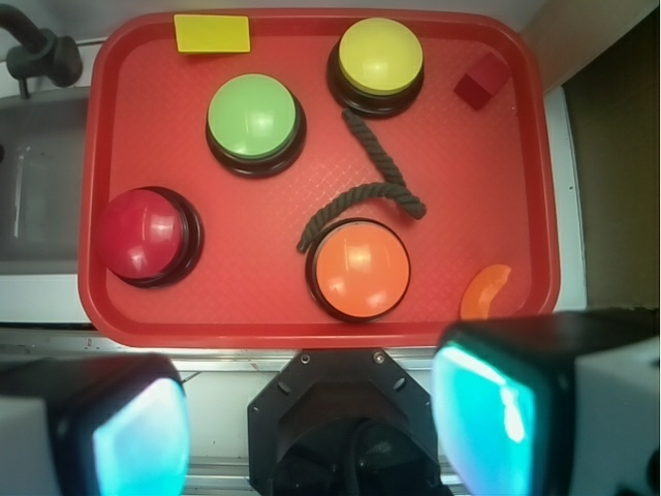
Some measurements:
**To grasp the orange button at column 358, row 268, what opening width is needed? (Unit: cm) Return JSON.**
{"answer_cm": 8.1}

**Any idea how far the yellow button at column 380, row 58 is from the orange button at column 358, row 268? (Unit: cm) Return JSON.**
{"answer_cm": 17.3}

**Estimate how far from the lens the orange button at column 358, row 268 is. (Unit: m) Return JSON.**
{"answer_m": 0.257}

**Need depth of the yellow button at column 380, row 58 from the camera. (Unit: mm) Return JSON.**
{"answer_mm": 273}

